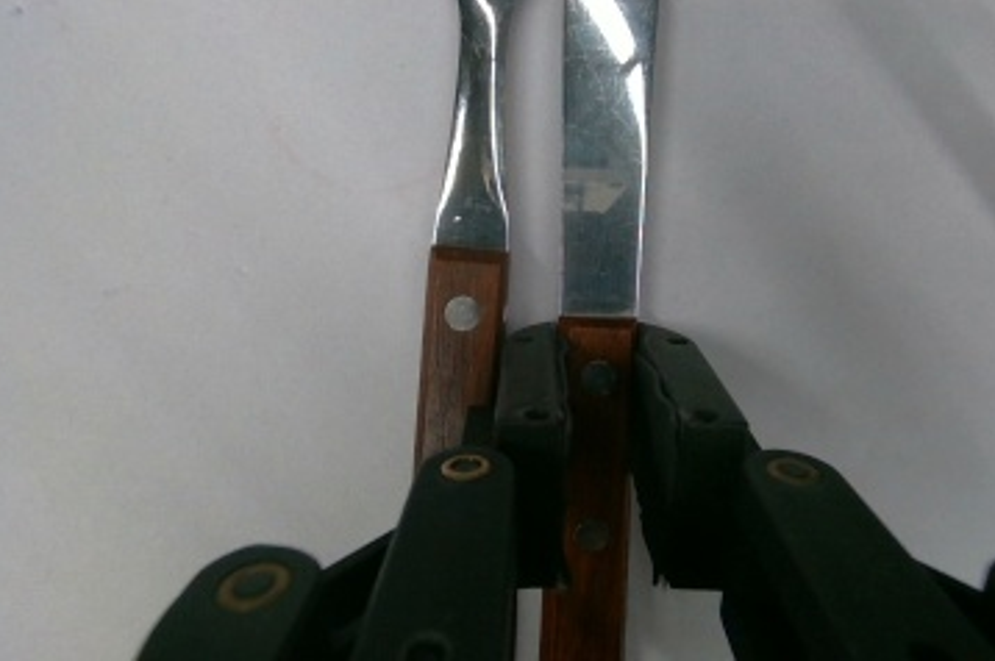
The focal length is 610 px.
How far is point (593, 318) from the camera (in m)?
0.086
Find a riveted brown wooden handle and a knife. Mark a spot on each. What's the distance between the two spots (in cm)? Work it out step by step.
Riveted brown wooden handle: at (465, 270), depth ≈ 9.4 cm
Knife: at (579, 601), depth ≈ 8.7 cm
Difference in the image plane ≈ 5.2 cm
Depth difference = 9.4 - 8.7 = 0.7 cm
Straight-line distance = sqrt(difference in the image plane^2 + depth difference^2) = sqrt(5.2^2 + 0.7^2) = 5.2 cm
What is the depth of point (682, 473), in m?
0.067
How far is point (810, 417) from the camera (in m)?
0.108
